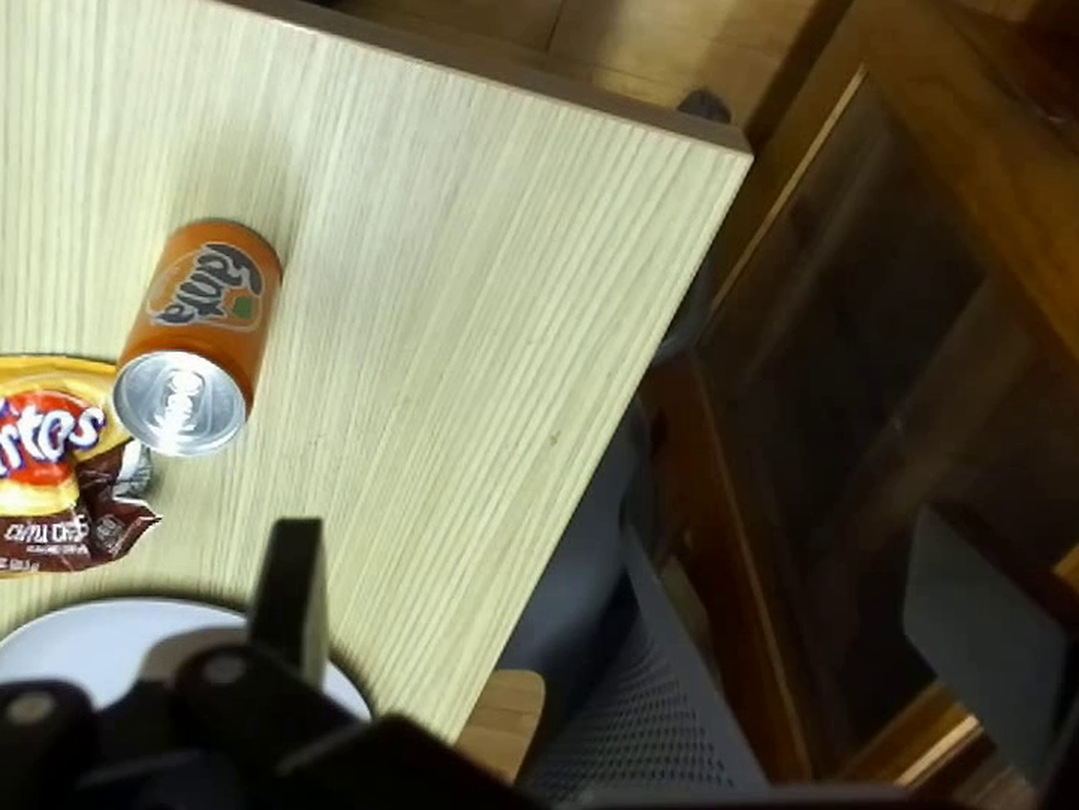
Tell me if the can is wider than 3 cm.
yes
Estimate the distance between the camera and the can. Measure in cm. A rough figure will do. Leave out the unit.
43
